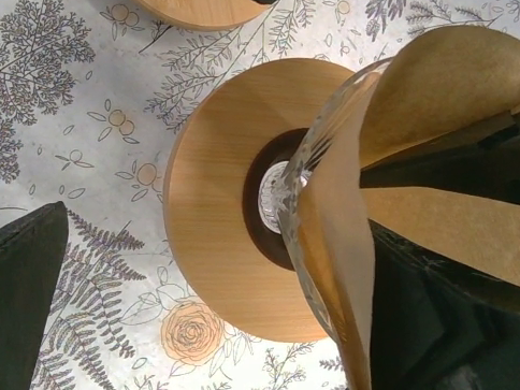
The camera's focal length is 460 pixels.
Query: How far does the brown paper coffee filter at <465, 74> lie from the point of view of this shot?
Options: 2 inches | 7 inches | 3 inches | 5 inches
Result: 5 inches
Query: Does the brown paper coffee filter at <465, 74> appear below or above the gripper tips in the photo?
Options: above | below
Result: above
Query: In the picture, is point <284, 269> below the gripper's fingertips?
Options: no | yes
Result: yes
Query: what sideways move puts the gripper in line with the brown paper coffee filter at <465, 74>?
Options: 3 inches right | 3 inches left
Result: 3 inches right
